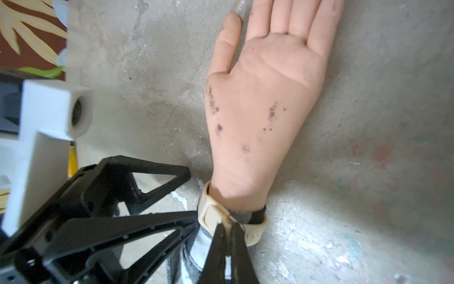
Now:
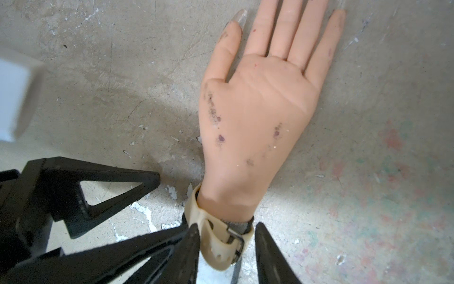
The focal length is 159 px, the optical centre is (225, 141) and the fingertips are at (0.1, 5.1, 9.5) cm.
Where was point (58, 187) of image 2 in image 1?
[117, 176]
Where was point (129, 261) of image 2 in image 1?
[139, 231]
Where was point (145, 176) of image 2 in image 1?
[176, 169]
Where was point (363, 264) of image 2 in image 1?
out of view
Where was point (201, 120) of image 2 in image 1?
[206, 113]
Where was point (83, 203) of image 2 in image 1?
[135, 190]
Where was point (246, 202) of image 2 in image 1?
[247, 190]
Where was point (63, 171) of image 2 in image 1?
[119, 165]
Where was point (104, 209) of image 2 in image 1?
[150, 196]
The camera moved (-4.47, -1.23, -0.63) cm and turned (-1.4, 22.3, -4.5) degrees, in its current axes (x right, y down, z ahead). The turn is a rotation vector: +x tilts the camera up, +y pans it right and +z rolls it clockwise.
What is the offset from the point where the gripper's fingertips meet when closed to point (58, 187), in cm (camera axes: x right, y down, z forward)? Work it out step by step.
In image 1: (117, 176)
Lens distortion: small
Corrected for the turn = (117, 176) rotated by (1.4, -22.3, 4.5) degrees = (-18, 172)
Parallax in x = -18 − 58 = -76 px
Pixels from centre = -18 − 225 = -243 px
Depth = (focal length × move right − pixels from centre × move ahead) ÷ parallax = (159 × (-4.47) − (-243) × (-0.63)) ÷ (-76) = (-710.73 − 153.09) ÷ (-76) = -863.82 ÷ (-76) = 11.4 cm
Right of the camera ≈ -12.0 cm
Down from the camera ≈ 3.1 cm
Offset = (right, down, depth) − fingertips = (-12.0, 3.1, 11.4) − (0.1, 5.1, 9.5) = (-12.1, -2.0, 1.9) cm
Would the fingertips close on that exact spot? no
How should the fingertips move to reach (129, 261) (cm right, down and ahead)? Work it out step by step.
In image 1: (139, 231)
Lens distortion: small
Corrected for the turn = (139, 231) rotated by (1.4, -22.3, 4.5) degrees = (22, 248)
Parallax in x = 22 − 129 = -107 px
Pixels from centre = 22 − 225 = -203 px
Depth = (focal length × move right − pixels from centre × move ahead) ÷ parallax = (159 × (-4.47) − (-203) × (-0.63)) ÷ (-107) = (-710.73 − 127.89) ÷ (-107) = -838.62 ÷ (-107) = 7.8 cm
Right of the camera ≈ -4.7 cm
Down from the camera ≈ 5.5 cm
Offset = (right, down, depth) − fingertips = (-4.7, 5.5, 7.8) − (0.1, 5.1, 9.5) = (-4.8, 0.4, -1.7) cm
Would the fingertips close on that exact spot? maybe
